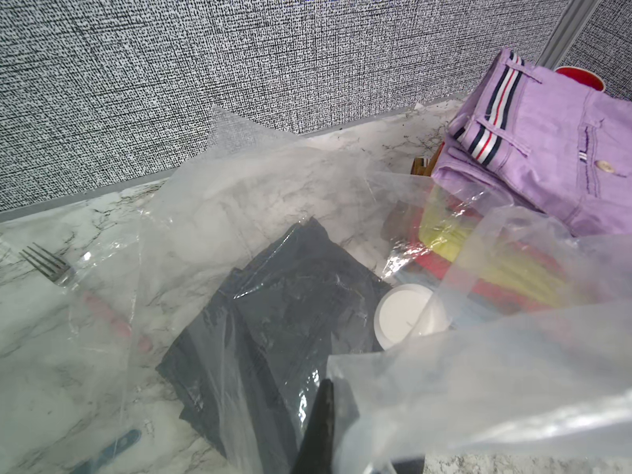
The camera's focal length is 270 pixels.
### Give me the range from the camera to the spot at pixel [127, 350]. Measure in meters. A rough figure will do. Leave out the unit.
0.31

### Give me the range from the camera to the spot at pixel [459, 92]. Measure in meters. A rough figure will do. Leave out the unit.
0.61

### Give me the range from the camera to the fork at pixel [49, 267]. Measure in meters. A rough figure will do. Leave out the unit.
0.36

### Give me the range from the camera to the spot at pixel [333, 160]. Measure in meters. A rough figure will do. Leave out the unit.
0.46

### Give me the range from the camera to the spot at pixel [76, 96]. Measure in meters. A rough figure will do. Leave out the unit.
0.37

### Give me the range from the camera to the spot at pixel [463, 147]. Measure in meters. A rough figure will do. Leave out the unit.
0.23

